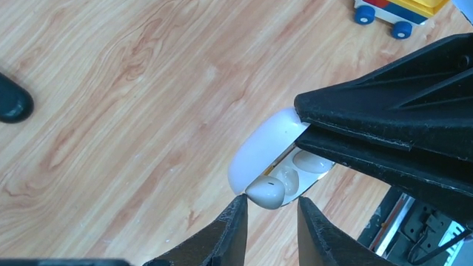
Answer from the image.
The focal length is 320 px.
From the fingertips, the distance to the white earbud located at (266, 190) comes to 0.3 in.
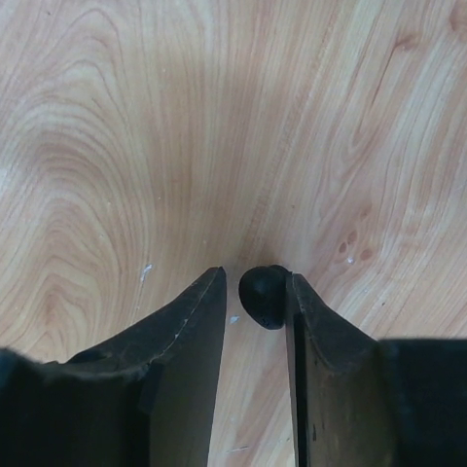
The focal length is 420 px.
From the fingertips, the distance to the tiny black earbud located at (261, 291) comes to 0.2 in.
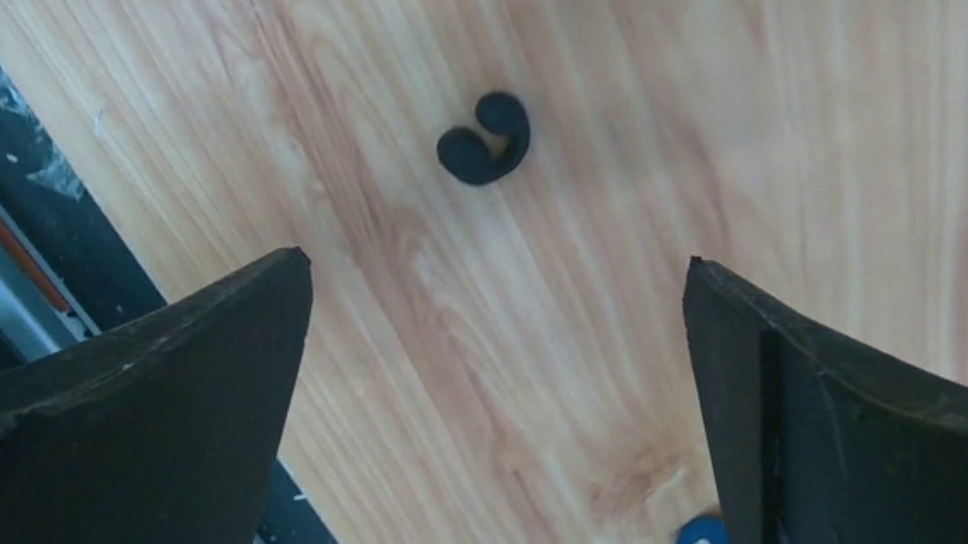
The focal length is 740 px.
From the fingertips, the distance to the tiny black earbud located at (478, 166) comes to 2.2 in.
